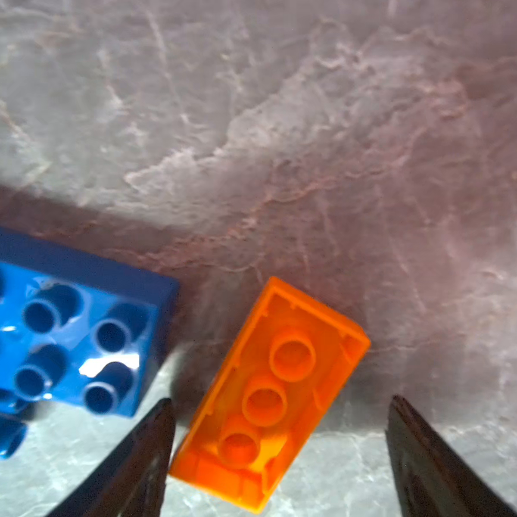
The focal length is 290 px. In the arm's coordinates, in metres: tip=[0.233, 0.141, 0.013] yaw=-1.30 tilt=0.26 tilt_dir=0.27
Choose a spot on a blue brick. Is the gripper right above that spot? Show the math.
Blue brick: at (2, 309)
Going straight down, the gripper lands at: (274, 416)
Gap right in the image ≈ -0.064 m
Gap up in the image ≈ 0.042 m
Image right, in the arm's axes = (cos(yaw), sin(yaw)) = (cos(-1.30), sin(-1.30)) = (0.267, -0.964)
Image up, in the arm's axes = (-sin(yaw), cos(yaw)) = (0.964, 0.267)
Move = gap right × image right + gap up × image up = -0.064 × (0.267, -0.964) + 0.042 × (0.964, 0.267) = (0.023, 0.073) m
New position = tip + move = (0.233, 0.141) + (0.023, 0.073) = (0.256, 0.214) m
Length of the move = √(0.023² + 0.073²) = 0.077 m
Lined up (within 0.02 m)? 0.077 ≥ 0.02, so no
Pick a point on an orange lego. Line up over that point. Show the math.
Orange lego: at (298, 349)
Going straight down, the gripper lands at: (274, 416)
Gap right in the image ≈ 0.007 m
Gap up in the image ≈ 0.028 m
Image right, in the arm's axes = (cos(yaw), sin(yaw)) = (cos(-1.30), sin(-1.30)) = (0.267, -0.964)
Image up, in the arm's axes = (-sin(yaw), cos(yaw)) = (0.964, 0.267)
Move = gap right × image right + gap up × image up = 0.007 × (0.267, -0.964) + 0.028 × (0.964, 0.267) = (0.029, 0.001) m
New position = tip + move = (0.233, 0.141) + (0.029, 0.001) = (0.262, 0.142) m
Length of the move = √(0.029² + 0.001²) = 0.029 m
Lined up to begin with (within 0.02 m)? 0.029 ≥ 0.02, so no
